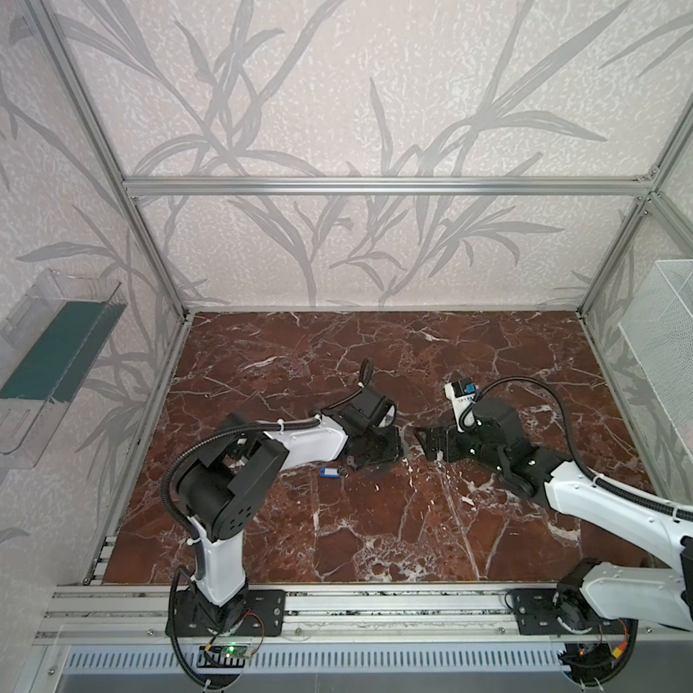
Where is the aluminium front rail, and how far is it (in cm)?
(73, 613), 76.4 cm
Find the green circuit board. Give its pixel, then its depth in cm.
(226, 651), 71.7 cm
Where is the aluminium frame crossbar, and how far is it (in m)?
(619, 187), 0.973 m
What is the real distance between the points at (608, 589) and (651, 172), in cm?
87.1
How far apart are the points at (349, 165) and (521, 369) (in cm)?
66.3
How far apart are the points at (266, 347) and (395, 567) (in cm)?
63.1
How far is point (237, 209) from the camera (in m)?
1.041
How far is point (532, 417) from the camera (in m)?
1.014
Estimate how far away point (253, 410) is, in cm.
103.1
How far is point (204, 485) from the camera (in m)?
0.500
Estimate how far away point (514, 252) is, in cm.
115.4
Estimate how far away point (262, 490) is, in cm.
51.3
